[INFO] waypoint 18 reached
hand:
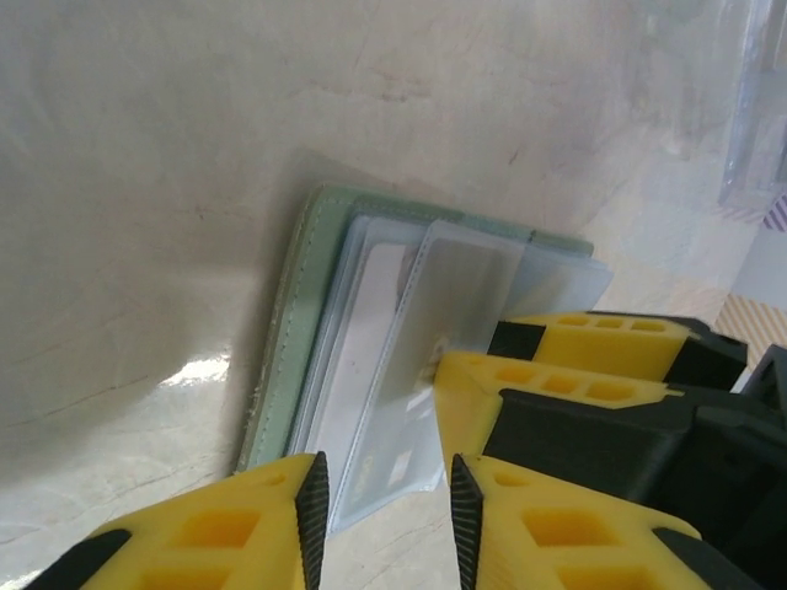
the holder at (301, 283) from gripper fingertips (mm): 44
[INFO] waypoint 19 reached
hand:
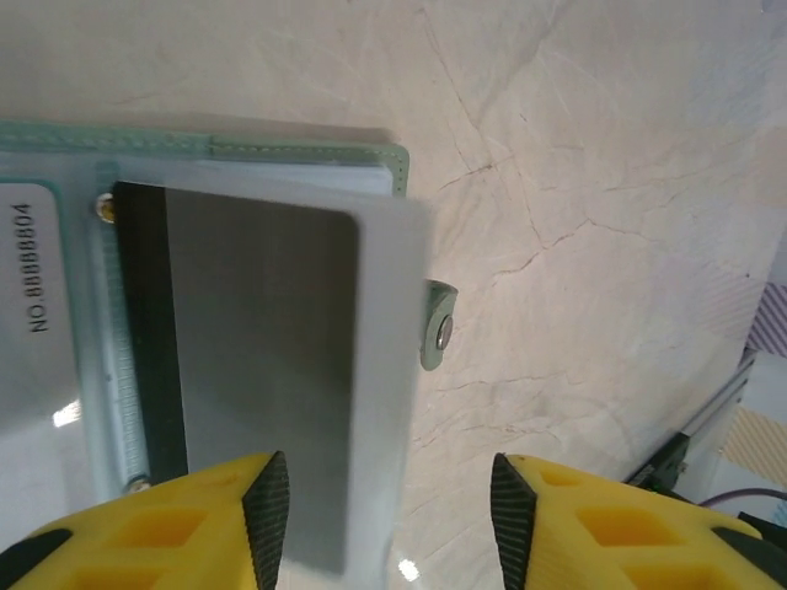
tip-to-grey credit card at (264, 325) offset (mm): 26 left, 22 up, 20 forward
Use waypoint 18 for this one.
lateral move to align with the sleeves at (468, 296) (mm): 25 right
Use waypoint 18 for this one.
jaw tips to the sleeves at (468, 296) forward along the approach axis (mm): 68
